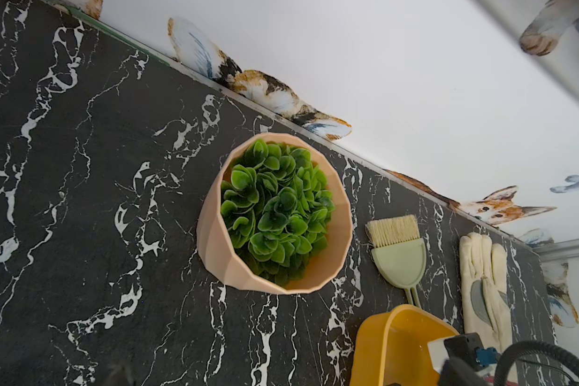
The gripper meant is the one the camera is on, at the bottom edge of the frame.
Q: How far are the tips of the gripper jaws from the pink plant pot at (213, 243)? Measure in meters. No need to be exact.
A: 0.18 meters
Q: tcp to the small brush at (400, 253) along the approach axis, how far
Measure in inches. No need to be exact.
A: 14 inches
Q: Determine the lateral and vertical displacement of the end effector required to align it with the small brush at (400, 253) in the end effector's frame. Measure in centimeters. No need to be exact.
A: right: 17 centimeters, down: 21 centimeters
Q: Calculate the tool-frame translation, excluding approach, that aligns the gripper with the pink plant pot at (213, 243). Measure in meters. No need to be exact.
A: left: 0.06 meters, down: 0.06 meters
